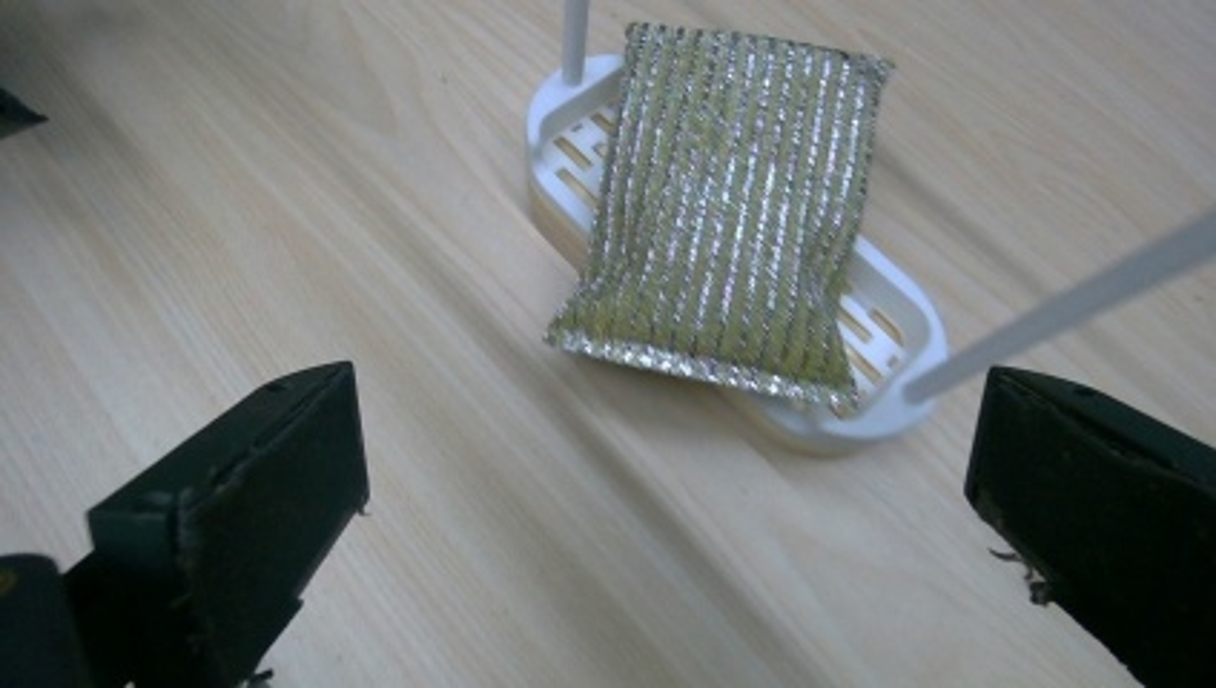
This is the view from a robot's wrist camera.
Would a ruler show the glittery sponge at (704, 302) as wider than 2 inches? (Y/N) Y
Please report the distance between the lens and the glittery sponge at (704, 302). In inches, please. 7 inches
